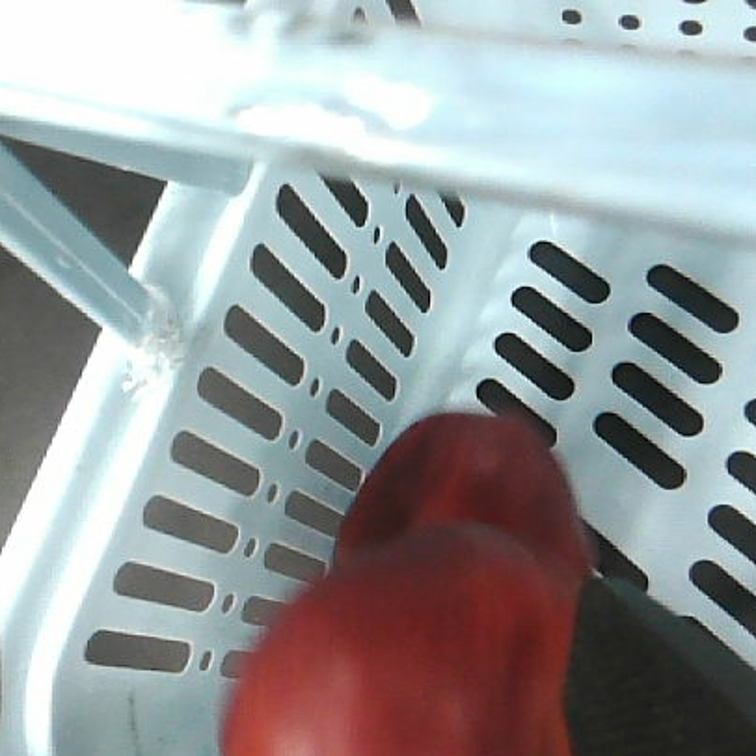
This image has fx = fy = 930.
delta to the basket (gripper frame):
Right 9.9 centimetres / up 0.2 centimetres / forward 21.5 centimetres.
